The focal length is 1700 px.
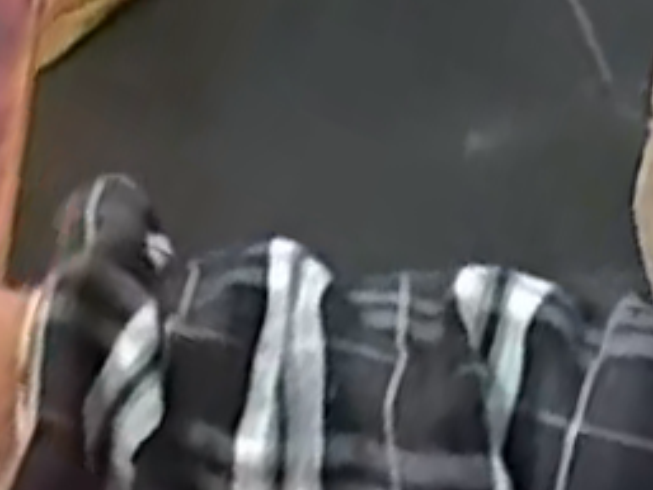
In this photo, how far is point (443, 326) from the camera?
38.2cm

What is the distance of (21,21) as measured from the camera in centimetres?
81.4

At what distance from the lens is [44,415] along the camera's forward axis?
35.7cm

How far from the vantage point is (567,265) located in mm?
2311

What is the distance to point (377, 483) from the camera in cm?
36.5

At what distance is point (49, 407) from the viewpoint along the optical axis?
35.7 cm

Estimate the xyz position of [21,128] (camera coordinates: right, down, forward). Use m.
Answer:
(-0.134, -0.051, 0.742)

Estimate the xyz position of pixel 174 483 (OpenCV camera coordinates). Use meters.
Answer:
(-0.034, 0.053, 0.376)

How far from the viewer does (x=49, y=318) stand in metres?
0.36

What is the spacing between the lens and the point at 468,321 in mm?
372

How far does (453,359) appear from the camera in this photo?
1.193ft
